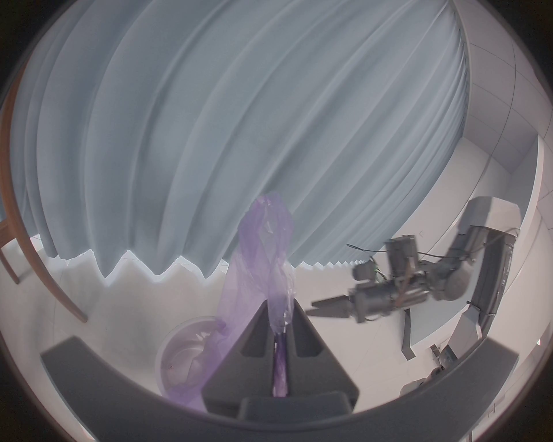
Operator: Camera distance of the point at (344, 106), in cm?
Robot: 36.4 centimetres
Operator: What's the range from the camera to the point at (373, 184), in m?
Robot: 0.693 metres
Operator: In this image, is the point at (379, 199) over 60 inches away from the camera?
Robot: no
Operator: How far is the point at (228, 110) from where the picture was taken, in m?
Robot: 0.272 metres
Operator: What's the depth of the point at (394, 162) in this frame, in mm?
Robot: 646 millimetres
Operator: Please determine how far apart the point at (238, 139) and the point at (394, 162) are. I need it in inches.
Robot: 31.6 inches
